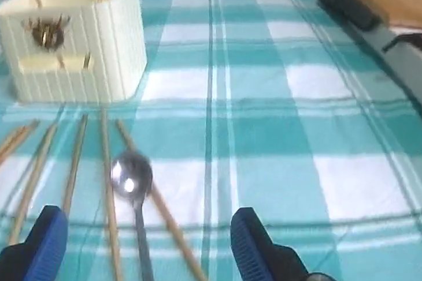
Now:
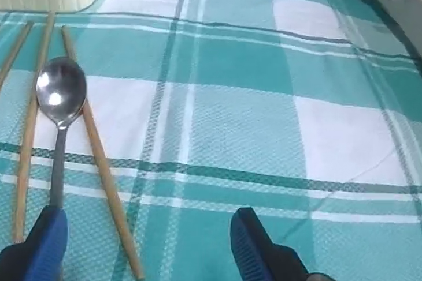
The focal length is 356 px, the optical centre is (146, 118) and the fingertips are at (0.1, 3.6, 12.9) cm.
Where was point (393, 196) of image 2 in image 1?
[400, 222]
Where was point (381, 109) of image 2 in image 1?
[384, 153]
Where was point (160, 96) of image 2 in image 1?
[209, 172]
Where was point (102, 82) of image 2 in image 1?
[161, 166]
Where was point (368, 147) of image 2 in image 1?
[376, 186]
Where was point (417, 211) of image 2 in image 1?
[420, 231]
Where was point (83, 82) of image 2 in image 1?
[149, 170]
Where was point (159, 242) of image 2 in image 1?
out of view
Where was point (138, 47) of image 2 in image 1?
[183, 131]
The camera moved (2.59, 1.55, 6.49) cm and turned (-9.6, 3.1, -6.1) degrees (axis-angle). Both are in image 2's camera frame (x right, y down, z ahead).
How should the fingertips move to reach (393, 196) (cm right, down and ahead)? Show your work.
Match in image 1: (400, 222)
Lens distortion: too large to triangulate
Estimated depth ≈ 17.9 cm
Right of the camera ≈ 15.4 cm
Down from the camera ≈ 4.9 cm
Offset = (right, down, depth) - fingertips = (15.4, 4.9, 17.9) - (0.1, 3.6, 12.9) = (15.3, 1.3, 5.0) cm
Between the fingers? no
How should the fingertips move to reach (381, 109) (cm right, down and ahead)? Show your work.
Match in image 1: (384, 153)
Lens distortion: too large to triangulate
Estimated depth ≈ 23.8 cm
Right of the camera ≈ 18.6 cm
Down from the camera ≈ -0.7 cm
Offset = (right, down, depth) - fingertips = (18.6, -0.7, 23.8) - (0.1, 3.6, 12.9) = (18.5, -4.3, 10.9) cm
Between the fingers? no
